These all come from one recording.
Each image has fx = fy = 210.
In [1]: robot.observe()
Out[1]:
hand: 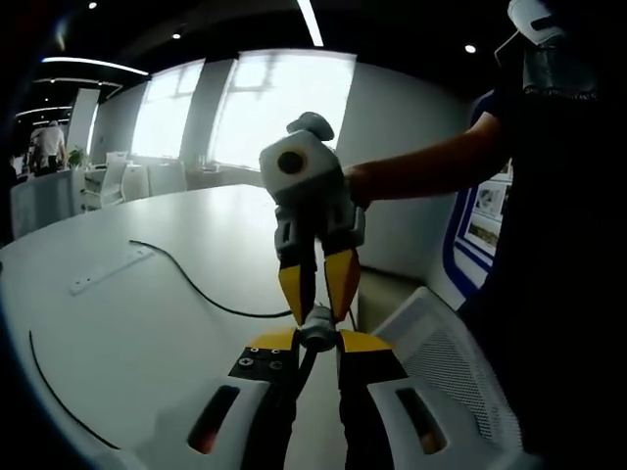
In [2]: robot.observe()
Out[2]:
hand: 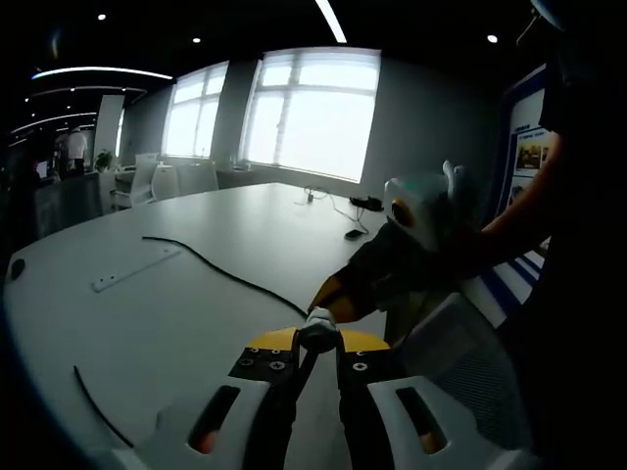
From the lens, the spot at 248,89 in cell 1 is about 235 cm away.
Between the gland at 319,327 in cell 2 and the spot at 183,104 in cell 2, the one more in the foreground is the gland at 319,327 in cell 2.
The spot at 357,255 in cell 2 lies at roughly 23 cm from the camera.
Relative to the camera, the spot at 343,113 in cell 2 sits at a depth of 219 cm.
